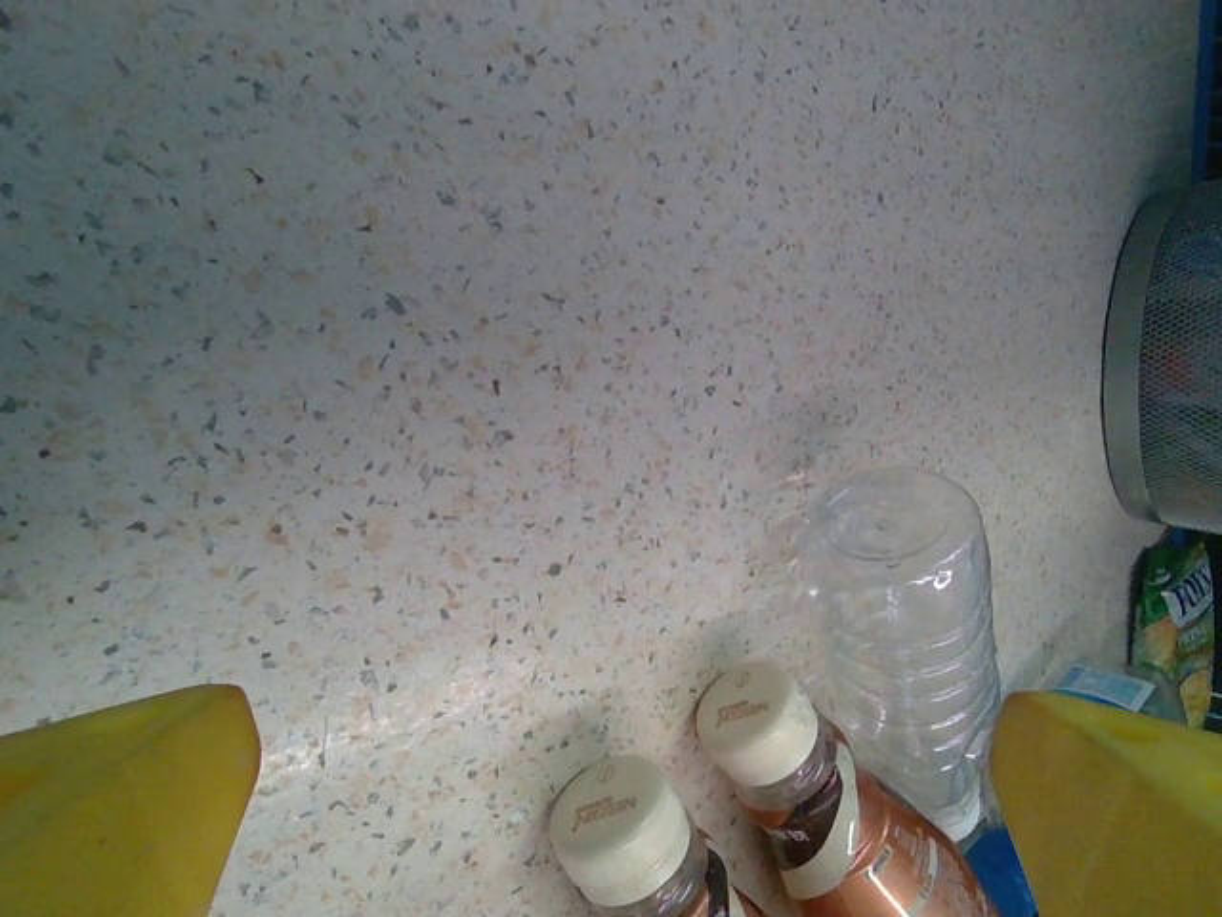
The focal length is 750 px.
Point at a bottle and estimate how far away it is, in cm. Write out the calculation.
Pixel: (860, 854)
Opposite edges: (781, 870), (874, 780)
Size in the image = sqrt((874 - 781)^2 + (870 - 780)^2) = 129 px
Actual size ≈ 3.9 cm
Distance = focal length * actual size / size in the image = 750 * 3.9 / 129 = 22.7 cm
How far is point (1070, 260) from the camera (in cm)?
37.9
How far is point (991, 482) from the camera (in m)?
0.339
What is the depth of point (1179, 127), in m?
0.477
